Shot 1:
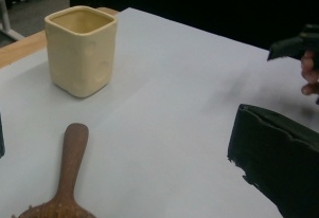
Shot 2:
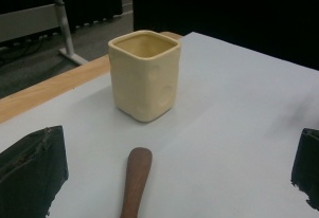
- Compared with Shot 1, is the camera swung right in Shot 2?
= no
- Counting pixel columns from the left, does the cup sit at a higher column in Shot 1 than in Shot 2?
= no
